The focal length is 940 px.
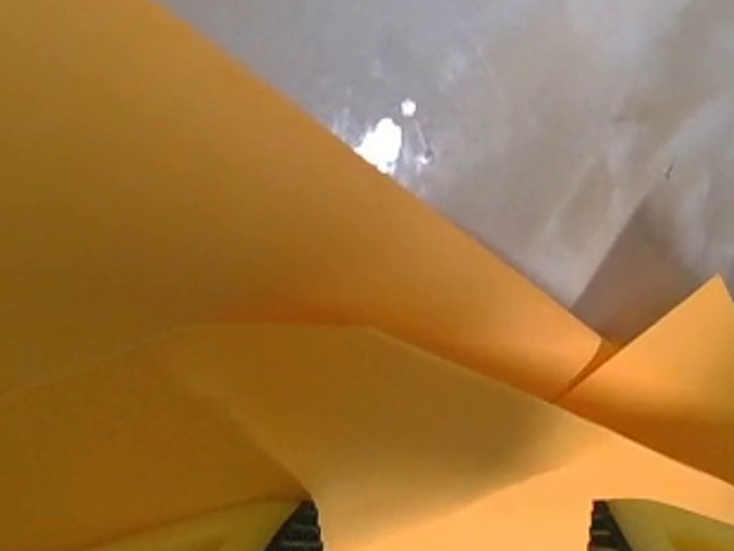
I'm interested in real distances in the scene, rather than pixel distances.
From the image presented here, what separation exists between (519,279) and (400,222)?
0.057ft

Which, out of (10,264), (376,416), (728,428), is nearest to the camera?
(10,264)

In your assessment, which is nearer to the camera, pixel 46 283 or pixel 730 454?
pixel 46 283

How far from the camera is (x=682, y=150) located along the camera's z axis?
10.8 cm

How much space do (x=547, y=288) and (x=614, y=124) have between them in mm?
20

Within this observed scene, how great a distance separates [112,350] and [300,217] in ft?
0.06

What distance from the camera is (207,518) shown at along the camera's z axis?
8.6cm

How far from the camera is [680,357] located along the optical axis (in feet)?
0.39

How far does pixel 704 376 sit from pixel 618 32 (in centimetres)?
5.1

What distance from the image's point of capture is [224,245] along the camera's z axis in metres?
0.08

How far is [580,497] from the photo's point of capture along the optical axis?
0.384 ft

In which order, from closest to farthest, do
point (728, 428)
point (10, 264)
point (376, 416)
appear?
point (10, 264) < point (376, 416) < point (728, 428)

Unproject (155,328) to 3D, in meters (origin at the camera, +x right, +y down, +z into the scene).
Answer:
(-0.017, 0.004, 0.079)

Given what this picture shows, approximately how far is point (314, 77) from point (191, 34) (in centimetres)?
1.2

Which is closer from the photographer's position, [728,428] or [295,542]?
[295,542]

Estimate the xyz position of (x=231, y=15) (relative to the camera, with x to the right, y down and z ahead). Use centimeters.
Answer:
(-1.1, -2.0, 7.3)

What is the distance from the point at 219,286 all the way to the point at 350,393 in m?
0.02

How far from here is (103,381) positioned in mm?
77

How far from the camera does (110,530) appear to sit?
0.08 m

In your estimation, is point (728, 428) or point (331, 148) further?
point (728, 428)

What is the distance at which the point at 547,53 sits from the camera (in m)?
0.09

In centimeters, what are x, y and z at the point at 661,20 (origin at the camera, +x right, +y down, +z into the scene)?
(3.2, -2.8, 9.8)

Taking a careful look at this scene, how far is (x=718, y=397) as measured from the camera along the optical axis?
12.7 centimetres
